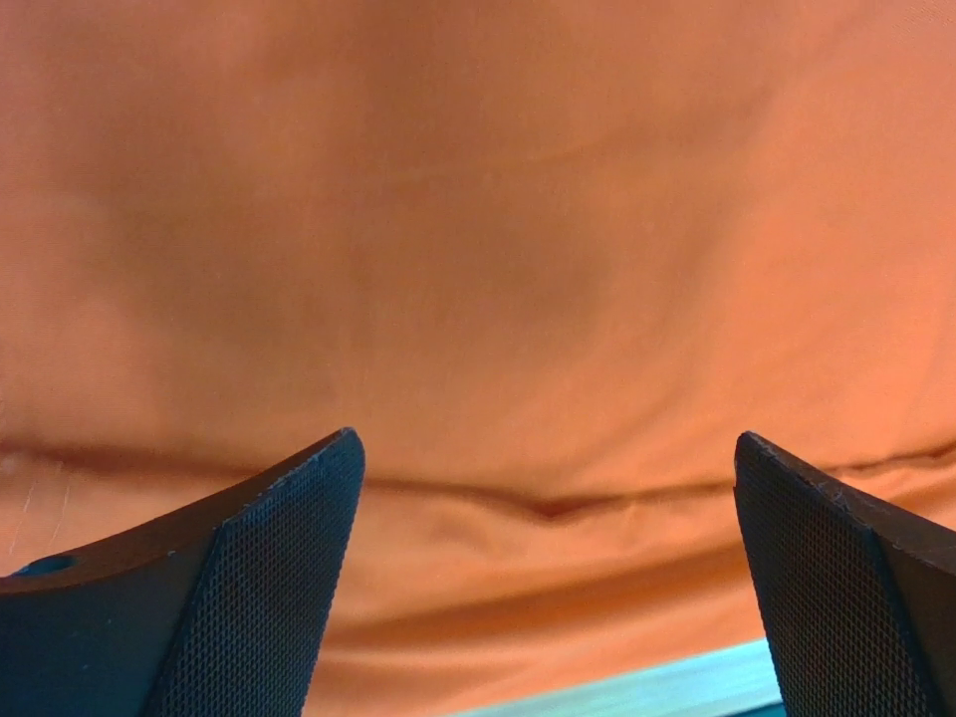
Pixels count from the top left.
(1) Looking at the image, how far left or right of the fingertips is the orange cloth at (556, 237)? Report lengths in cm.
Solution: Right: 0.2cm
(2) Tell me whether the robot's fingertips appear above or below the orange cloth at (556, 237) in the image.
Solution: Below
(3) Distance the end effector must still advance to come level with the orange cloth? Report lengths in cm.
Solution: Approx. 4.9cm
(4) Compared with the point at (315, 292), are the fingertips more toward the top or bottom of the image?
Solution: Bottom
